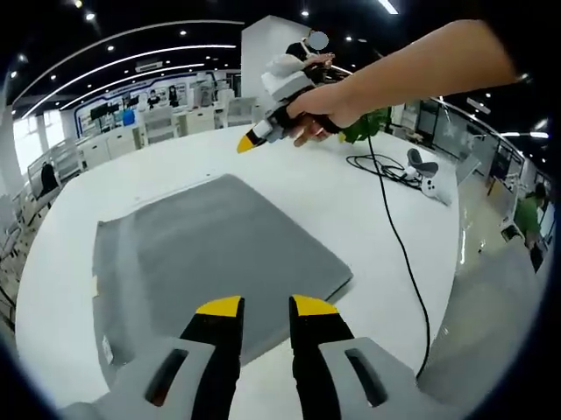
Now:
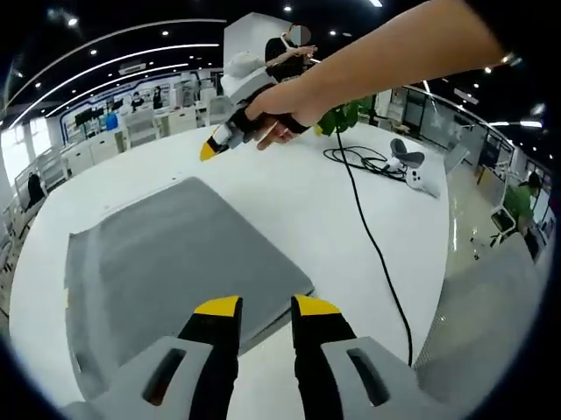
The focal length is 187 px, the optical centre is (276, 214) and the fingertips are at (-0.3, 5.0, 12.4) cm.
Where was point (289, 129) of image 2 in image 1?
[324, 129]
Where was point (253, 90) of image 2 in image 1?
[295, 90]
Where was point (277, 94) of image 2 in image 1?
[317, 95]
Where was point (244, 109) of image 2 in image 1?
[286, 107]
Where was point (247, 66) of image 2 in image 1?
[289, 66]
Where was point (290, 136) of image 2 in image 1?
[325, 135]
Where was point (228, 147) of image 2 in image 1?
[266, 141]
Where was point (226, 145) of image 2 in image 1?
[265, 139]
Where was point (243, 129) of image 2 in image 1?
[283, 126]
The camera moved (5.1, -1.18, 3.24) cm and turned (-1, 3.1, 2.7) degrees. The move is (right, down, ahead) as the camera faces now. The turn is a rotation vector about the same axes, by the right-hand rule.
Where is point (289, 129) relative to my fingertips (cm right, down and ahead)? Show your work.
Match in image 1: (324, 129)
Lens distortion: too large to triangulate
Depth ≈ 26.6 cm
Right of the camera ≈ 2.0 cm
Down from the camera ≈ -13.0 cm
Offset = (right, down, depth) - fingertips = (2.0, -13.0, 26.6) - (-0.3, 5.0, 12.4) = (2.3, -18.0, 14.2) cm
Between the fingers? no
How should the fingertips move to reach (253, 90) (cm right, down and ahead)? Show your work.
Match in image 1: (295, 90)
Lens distortion: too large to triangulate
Depth ≈ 21.9 cm
Right of the camera ≈ -3.2 cm
Down from the camera ≈ -17.4 cm
Offset = (right, down, depth) - fingertips = (-3.2, -17.4, 21.9) - (-0.3, 5.0, 12.4) = (-2.9, -22.4, 9.5) cm
Between the fingers? no
